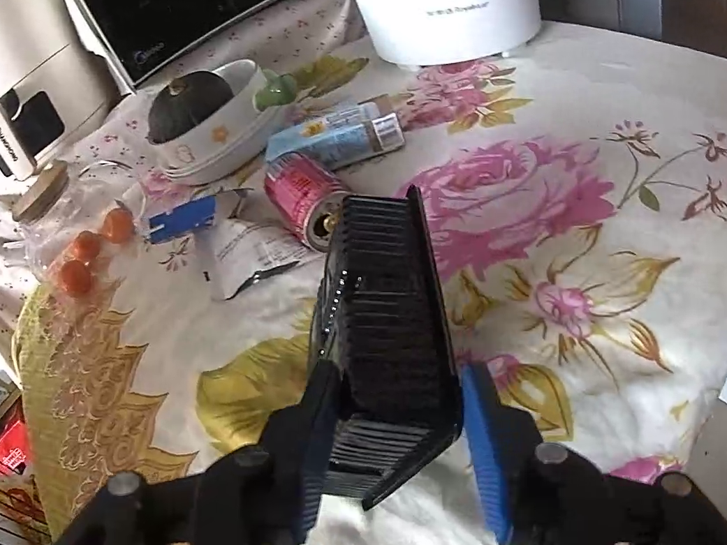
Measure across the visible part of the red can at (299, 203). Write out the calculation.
Physical size ~ 4.7 cm
Opposite edges: (286, 223), (323, 168)
Size in the image = sqrt((323 - 286)**2 + (223 - 168)**2) = 66 px
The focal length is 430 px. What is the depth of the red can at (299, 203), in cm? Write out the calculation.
Depth = focal length * physical size / size in the image = 430 * 4.7 / 66 = 30.6 cm
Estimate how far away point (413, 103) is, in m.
0.418
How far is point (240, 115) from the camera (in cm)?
38.9
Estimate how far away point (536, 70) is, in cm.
40.2
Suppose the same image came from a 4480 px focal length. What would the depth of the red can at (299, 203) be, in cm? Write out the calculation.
Depth = focal length * physical size / size in the image = 4480 * 4.7 / 66 = 319.0 cm
